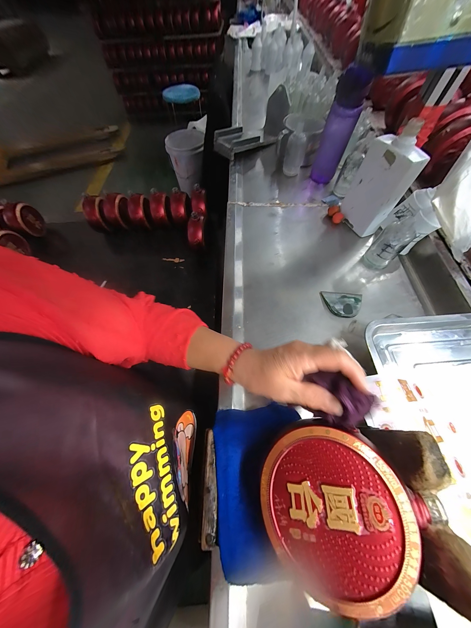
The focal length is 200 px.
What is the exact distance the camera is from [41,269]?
0.195m

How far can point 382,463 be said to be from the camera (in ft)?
0.602

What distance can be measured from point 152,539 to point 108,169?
2.631m

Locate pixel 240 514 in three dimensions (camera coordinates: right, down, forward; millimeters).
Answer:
(6, 231, 228)

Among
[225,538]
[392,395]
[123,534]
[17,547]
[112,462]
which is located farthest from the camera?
[392,395]

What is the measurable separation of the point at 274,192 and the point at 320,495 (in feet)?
2.401

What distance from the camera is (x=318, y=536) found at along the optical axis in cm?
17.7

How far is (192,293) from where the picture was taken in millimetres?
729

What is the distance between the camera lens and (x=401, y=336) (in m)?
0.332

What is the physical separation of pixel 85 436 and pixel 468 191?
1.791 feet

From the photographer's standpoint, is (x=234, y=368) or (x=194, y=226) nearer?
(x=234, y=368)

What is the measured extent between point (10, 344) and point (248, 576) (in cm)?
31.6

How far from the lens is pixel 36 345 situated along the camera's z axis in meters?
0.168

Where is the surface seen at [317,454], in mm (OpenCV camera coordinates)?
(83, 143, 200)

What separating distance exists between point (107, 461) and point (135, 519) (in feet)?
0.181

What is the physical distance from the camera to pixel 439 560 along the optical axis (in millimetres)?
168

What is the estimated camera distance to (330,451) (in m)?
0.198

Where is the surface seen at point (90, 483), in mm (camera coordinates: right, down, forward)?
(-113, 132, 155)

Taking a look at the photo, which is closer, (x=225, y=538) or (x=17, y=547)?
(x=17, y=547)

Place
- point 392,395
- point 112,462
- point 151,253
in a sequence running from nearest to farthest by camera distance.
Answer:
1. point 112,462
2. point 392,395
3. point 151,253

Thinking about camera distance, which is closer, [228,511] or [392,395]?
[228,511]

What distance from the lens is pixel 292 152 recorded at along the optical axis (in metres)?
0.606

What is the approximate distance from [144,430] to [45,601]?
109 mm
